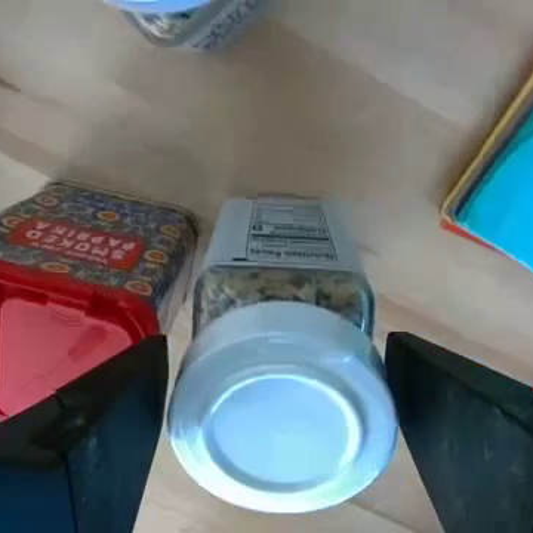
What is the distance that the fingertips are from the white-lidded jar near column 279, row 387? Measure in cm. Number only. 2.3
